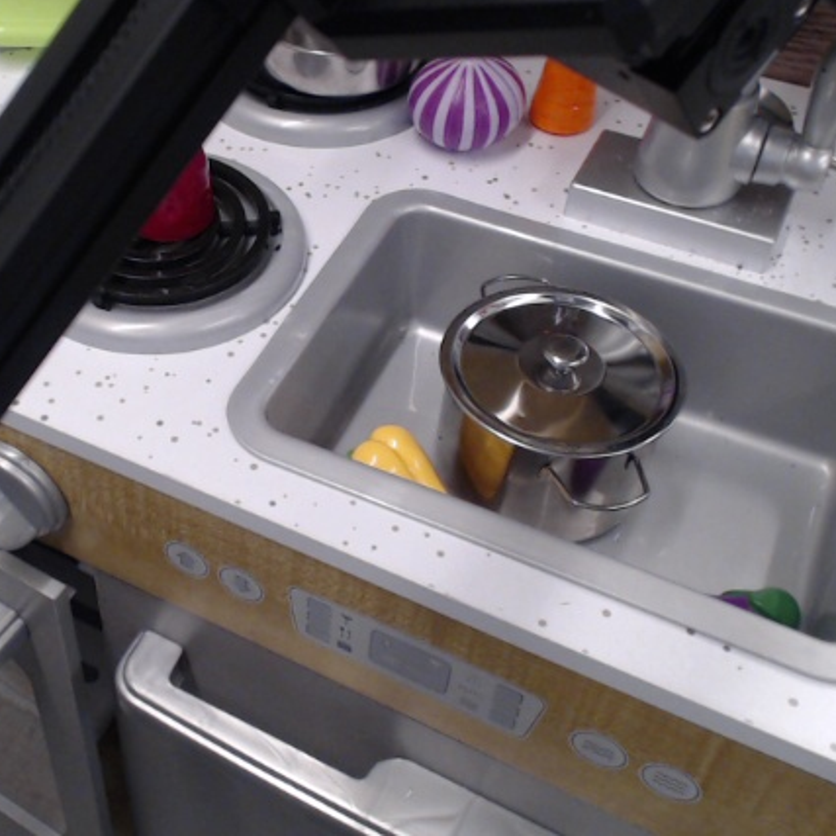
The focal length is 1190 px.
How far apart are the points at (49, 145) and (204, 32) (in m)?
0.028
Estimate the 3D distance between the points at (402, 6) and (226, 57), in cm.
2.7
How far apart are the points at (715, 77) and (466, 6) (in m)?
0.051
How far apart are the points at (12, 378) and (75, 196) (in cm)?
3.2
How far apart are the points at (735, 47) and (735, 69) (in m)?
0.005
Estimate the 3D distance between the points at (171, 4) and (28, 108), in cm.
2.7
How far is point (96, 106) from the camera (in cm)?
17.1
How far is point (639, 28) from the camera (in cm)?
16.2
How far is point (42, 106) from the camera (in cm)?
17.7
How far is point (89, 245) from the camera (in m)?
0.181
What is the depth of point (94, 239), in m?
0.181
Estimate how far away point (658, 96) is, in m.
0.187
